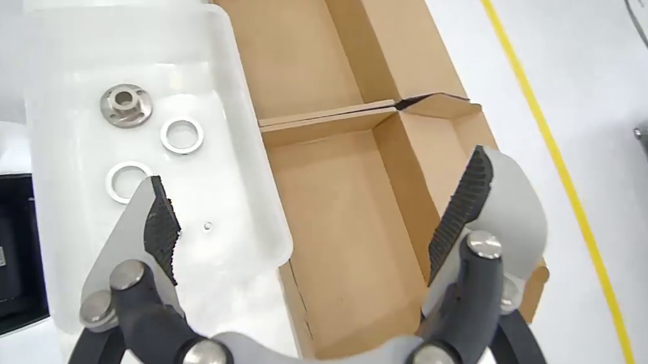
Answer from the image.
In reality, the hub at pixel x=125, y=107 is 0.055 m wide.
